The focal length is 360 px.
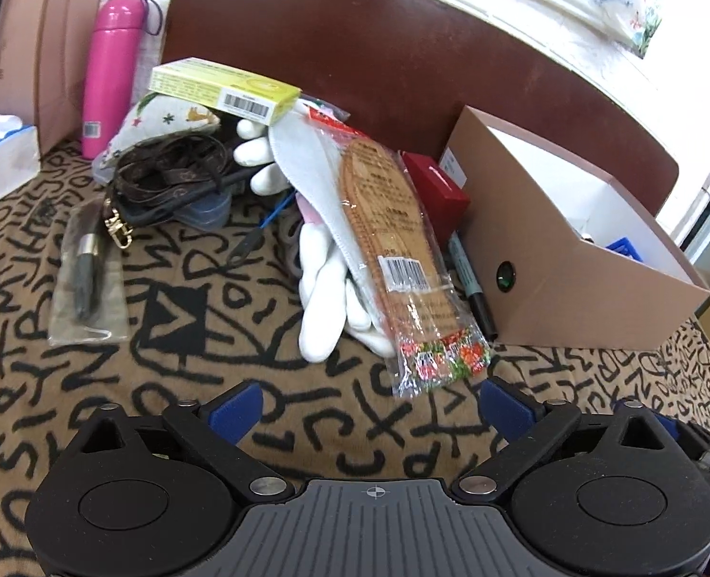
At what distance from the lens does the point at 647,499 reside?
0.133ft

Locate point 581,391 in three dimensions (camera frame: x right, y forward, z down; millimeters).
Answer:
(204, 266, 93)

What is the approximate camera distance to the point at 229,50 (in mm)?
326

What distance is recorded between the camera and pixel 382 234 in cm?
24.8

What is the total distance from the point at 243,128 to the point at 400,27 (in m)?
0.235

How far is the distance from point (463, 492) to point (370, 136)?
1.406 ft

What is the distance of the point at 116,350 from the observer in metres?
0.180

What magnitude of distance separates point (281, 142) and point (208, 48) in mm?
204

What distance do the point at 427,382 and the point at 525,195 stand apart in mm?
173

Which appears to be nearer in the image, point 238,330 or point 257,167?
point 238,330

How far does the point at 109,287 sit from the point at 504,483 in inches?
9.80

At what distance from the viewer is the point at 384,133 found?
1.369ft

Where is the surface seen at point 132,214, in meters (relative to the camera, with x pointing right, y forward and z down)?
(-0.156, 0.211, -0.052)

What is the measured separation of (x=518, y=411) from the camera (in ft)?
0.341

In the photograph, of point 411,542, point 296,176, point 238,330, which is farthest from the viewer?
point 296,176

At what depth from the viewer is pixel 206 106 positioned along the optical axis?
0.240 m

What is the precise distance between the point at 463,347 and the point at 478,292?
85 mm

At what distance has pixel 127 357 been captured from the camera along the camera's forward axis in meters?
0.180

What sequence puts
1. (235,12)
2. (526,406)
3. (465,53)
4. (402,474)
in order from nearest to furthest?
(526,406) → (402,474) → (235,12) → (465,53)

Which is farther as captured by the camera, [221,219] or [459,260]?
[459,260]

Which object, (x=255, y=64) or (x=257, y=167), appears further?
(x=255, y=64)

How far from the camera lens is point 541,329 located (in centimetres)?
27.6

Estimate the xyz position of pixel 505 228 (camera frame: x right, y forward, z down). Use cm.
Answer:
(13.0, 28.6, -5.3)
